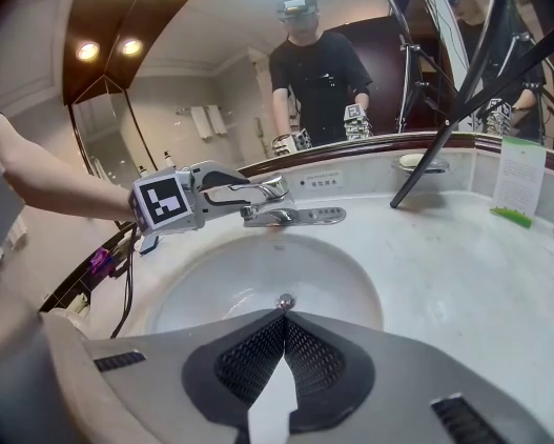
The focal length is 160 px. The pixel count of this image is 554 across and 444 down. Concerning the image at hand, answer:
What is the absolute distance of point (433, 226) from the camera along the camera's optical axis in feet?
0.632

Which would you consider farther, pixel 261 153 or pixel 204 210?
pixel 261 153

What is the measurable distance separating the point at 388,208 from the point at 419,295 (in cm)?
19.8

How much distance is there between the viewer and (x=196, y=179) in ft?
0.792

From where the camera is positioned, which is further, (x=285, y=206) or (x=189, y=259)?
(x=189, y=259)

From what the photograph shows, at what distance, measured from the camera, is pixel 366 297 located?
0.579ft

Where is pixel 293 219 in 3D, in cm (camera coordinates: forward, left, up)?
(36.9, -3.9, 0.6)

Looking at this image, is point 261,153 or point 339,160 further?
point 261,153

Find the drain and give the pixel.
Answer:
(286, 302)

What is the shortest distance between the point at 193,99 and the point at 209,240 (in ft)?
5.990

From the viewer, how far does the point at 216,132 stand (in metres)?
1.618

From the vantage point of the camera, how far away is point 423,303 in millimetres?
118

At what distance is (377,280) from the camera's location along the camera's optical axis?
168 mm

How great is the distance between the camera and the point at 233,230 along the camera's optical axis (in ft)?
1.436

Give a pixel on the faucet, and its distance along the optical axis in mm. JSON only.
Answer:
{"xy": [286, 214], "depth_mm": 354}

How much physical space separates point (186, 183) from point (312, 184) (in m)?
0.296

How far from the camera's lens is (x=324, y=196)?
1.322 ft

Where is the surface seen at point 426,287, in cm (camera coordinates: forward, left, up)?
(12.9, -17.1, -7.4)

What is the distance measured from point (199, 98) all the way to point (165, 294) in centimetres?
200.9
